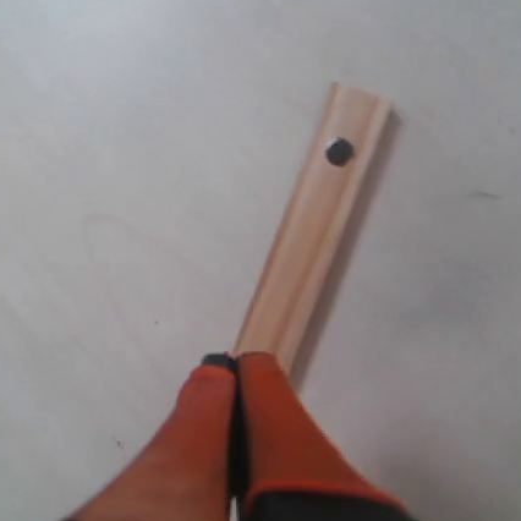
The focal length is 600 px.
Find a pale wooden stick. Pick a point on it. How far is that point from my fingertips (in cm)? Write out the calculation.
Where the fingertips would meet: pixel (238, 398), depth ≈ 12.0 cm
Pale wooden stick: pixel (310, 232), depth ≈ 17.1 cm
Forward = object depth - fingertip depth = 17.1 - 12.0 = 5.1 cm
Right of the fingertips ≈ 2.0 cm
Down from the fingertips ≈ -3.3 cm
Total distance = sqrt(forward^2 + right^2 + down^2) = sqrt(5.1^2 + 2.0^2 + (-3.3)^2) = 6.4 cm
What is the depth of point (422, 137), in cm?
16.9
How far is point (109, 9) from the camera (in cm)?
18.2
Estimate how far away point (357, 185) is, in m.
0.168
